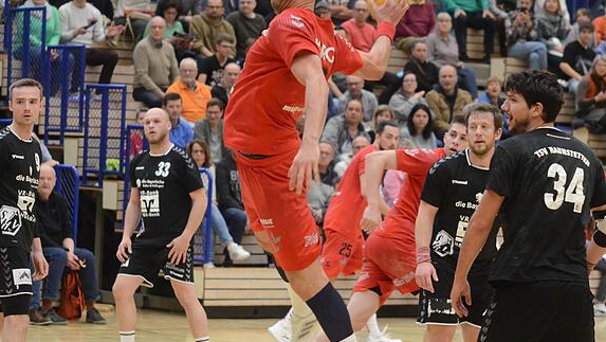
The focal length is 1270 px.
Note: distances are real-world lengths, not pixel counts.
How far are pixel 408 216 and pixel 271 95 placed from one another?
248cm

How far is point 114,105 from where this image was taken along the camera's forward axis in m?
15.1

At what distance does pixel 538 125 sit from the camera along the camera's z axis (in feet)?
19.7

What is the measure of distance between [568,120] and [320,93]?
15.3 meters

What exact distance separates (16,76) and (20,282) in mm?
8452

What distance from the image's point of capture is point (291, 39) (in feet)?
20.1

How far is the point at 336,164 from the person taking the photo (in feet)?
51.3

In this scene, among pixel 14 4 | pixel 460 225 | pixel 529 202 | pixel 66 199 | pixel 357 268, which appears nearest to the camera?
pixel 529 202

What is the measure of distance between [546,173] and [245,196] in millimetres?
1651

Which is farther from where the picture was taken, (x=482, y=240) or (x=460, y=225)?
(x=460, y=225)

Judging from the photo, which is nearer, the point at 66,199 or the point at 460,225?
the point at 460,225

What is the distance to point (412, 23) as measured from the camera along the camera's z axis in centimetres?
1977

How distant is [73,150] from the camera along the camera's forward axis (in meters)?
14.9

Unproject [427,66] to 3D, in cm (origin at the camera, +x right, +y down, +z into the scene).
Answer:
(182, -152, 1842)

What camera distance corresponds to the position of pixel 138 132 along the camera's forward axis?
1417cm

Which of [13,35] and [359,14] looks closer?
[13,35]

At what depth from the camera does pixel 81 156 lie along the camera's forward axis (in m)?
15.2

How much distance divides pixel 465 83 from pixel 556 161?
12958 mm

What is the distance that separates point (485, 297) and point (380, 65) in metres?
1.64

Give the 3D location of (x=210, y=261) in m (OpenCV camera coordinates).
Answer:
(-1.04, 1.01, 14.29)

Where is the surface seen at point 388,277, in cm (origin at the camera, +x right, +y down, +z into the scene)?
(58, 72, 852)

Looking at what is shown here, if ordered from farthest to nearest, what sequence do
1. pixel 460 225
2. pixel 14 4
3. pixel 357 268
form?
pixel 14 4
pixel 357 268
pixel 460 225

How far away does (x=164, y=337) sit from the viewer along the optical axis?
12165 millimetres
